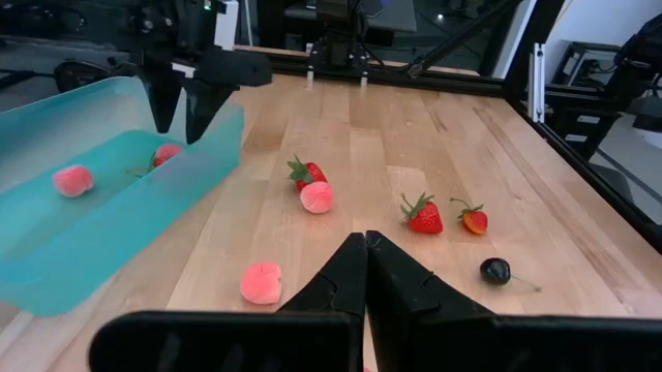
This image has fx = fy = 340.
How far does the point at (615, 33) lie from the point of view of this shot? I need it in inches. ~112.4 in
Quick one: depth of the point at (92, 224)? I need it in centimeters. ~23.1 cm
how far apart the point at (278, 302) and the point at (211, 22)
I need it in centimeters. ~26.4 cm
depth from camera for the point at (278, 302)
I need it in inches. ~10.3 in
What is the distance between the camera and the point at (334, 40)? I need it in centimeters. ~65.0 cm
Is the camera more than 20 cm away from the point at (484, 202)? yes
